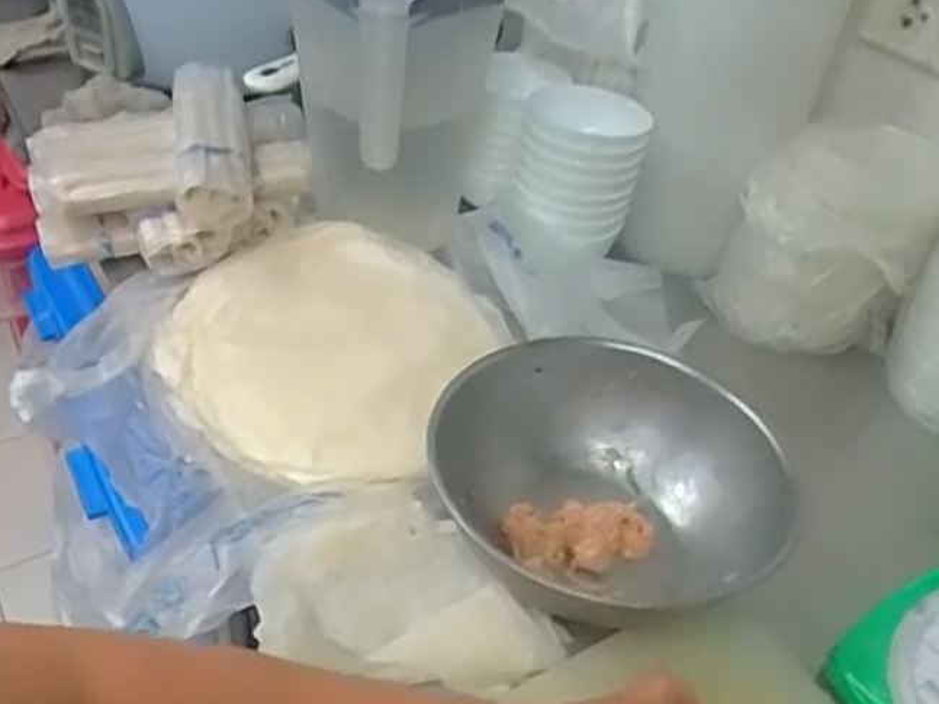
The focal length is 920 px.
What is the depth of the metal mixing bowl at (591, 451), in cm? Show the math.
Opposite edges: (434, 485), (794, 485)
True size ≈ 23.8 cm
Size in the image = 794 - 434 = 360 px
Depth = focal length * true size / size in the image = 920 * 23.8 / 360 = 60.8 cm
